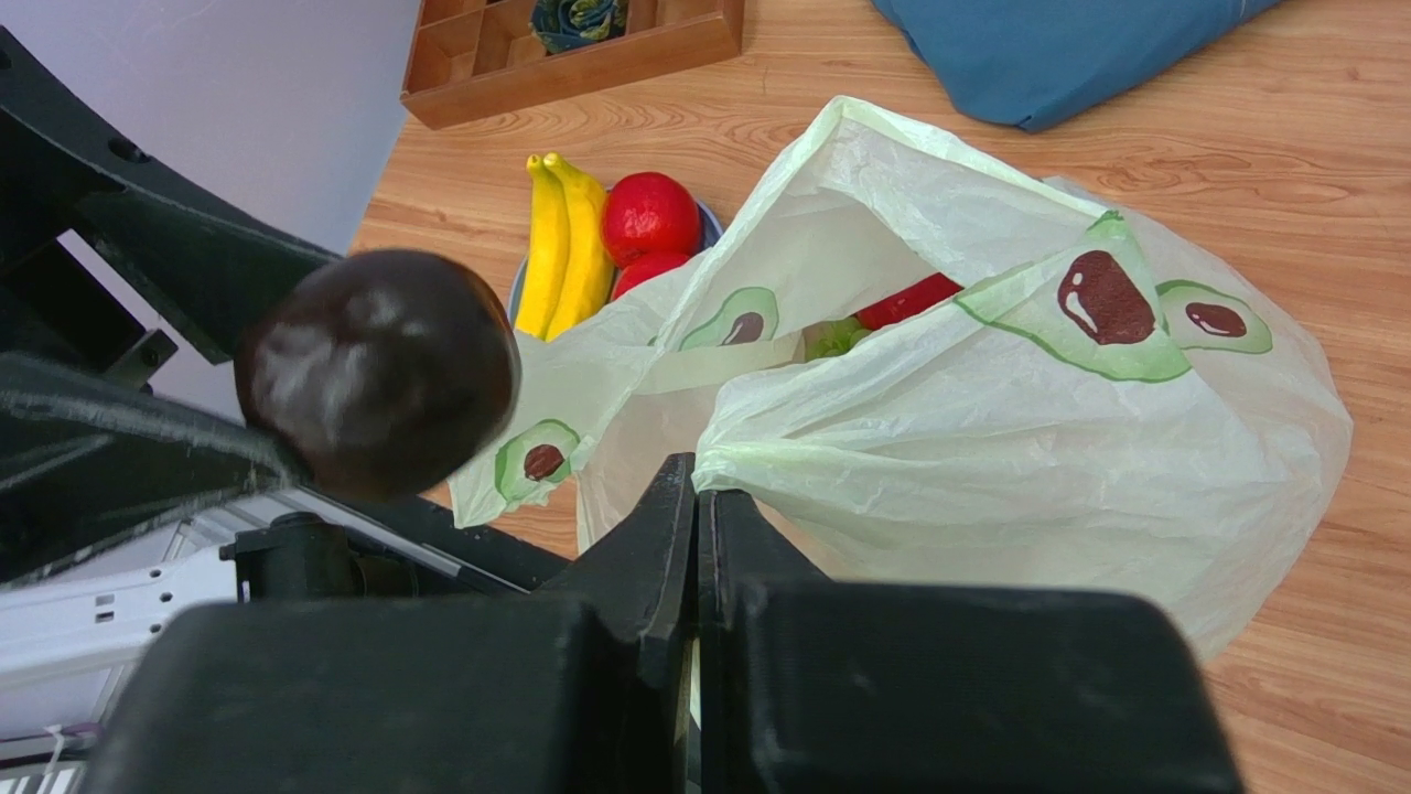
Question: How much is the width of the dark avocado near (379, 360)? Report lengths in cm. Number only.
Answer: 5.7

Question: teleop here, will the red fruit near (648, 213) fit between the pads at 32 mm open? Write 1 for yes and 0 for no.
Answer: 0

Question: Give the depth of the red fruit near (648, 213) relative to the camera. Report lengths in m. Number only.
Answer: 0.516

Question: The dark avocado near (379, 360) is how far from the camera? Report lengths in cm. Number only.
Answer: 15.7

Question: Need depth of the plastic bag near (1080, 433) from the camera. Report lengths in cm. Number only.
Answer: 15.1

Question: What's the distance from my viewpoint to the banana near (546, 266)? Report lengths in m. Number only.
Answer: 0.575

